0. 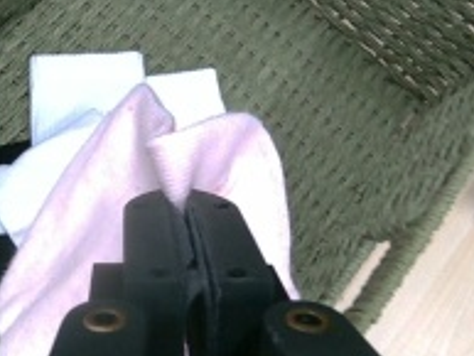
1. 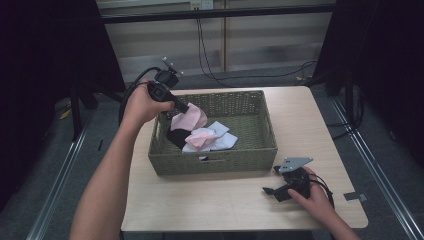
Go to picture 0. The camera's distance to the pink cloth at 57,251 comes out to 5 inches.
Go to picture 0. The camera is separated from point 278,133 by 14 inches.
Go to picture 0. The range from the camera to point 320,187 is 14 inches.
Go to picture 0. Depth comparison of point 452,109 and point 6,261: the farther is point 452,109.
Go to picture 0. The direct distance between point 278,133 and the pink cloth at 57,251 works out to 10 inches.
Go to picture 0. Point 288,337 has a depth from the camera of 3 inches.
